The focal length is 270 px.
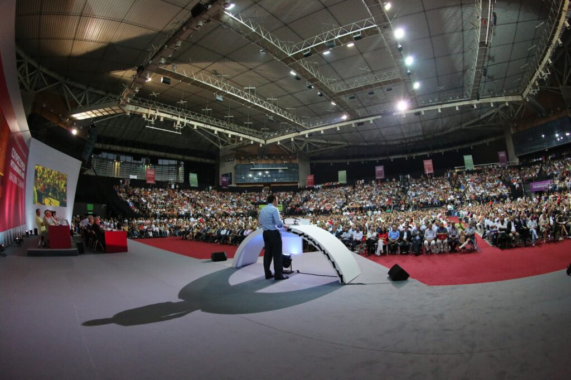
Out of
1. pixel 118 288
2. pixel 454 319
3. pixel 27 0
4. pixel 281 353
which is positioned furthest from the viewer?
pixel 27 0

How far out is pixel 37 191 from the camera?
11.9 meters

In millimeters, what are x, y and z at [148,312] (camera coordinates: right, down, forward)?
(-1620, 1448, 3205)

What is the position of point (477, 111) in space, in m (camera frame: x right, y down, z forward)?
(17.05, -7.02, 24.11)

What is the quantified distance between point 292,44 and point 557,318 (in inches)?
596

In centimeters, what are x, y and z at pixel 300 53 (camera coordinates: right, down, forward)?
(78, -698, 1386)

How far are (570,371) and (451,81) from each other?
2151cm

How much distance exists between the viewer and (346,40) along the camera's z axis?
1309 centimetres

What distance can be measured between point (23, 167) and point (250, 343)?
40.8 feet

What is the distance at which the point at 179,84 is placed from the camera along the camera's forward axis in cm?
1864

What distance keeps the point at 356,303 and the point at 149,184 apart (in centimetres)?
2996

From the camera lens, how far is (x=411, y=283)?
4559mm

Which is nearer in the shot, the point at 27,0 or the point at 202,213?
the point at 27,0

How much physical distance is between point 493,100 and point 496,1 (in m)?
8.64

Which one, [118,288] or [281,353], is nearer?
[281,353]

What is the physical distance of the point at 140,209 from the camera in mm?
24594

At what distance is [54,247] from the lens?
7945 mm

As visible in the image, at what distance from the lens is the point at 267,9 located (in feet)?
39.0

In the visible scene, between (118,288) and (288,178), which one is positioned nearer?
(118,288)

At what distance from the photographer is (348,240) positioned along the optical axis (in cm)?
1068

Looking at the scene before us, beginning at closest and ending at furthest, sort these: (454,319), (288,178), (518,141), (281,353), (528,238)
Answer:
(281,353), (454,319), (528,238), (518,141), (288,178)

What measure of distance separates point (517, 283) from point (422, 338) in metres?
2.83

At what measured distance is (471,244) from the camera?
862 cm
